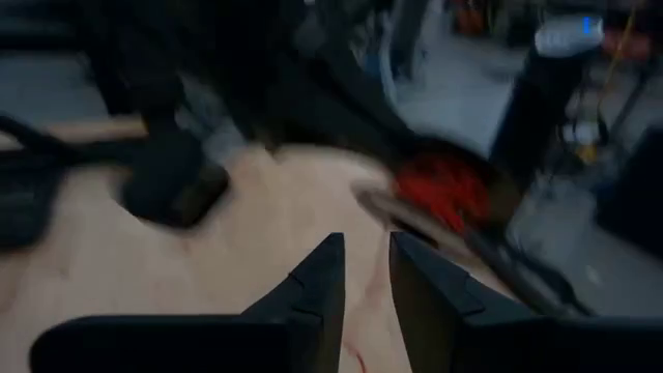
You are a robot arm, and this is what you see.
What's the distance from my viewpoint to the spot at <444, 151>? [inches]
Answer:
Close to 6.1 inches.
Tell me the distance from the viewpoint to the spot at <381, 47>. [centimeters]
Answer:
Around 187.9 centimeters.
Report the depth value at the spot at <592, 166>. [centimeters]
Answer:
209.0 centimeters, roughly.
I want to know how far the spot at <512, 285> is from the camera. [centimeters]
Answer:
It's 40.4 centimeters away.
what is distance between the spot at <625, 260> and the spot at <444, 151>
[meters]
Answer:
roughly 2.005 meters
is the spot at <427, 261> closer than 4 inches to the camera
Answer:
yes
